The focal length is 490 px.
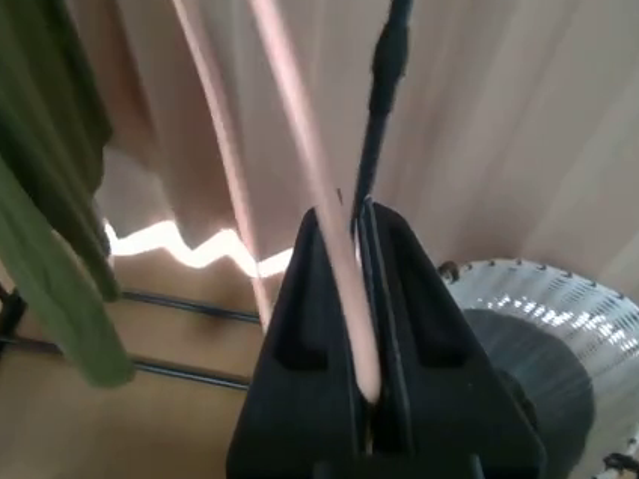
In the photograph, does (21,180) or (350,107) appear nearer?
(21,180)

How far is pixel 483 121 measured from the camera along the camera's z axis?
2.605 feet

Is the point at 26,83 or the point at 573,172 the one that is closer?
the point at 26,83

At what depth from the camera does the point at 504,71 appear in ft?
2.342

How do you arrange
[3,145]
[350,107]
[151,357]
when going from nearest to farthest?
1. [3,145]
2. [350,107]
3. [151,357]

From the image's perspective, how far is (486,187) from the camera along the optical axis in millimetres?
917

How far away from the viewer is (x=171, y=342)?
1090 mm

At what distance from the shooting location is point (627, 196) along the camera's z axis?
89.3 cm

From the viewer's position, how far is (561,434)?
831 millimetres

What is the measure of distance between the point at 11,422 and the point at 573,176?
117.6 centimetres

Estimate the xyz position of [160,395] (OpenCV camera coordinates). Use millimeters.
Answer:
(-333, 328, 1030)

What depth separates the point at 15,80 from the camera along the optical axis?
22.31 inches

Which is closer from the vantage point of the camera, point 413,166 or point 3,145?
point 3,145

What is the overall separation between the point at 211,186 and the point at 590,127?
2.289 ft

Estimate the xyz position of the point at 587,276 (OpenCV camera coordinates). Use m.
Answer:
(0.589, 0.082, 1.083)

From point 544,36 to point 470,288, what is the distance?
39.0cm

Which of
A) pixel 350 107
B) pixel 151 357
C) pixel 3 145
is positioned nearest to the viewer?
pixel 3 145

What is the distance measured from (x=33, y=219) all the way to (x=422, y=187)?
64.9cm

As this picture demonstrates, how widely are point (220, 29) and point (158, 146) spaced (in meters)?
0.310

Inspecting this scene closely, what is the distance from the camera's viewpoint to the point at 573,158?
83.6 centimetres

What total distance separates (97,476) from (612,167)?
43.34 inches

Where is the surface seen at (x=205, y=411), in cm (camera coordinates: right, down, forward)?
(-23.5, 35.8, 101.9)

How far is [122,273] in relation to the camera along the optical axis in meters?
1.171
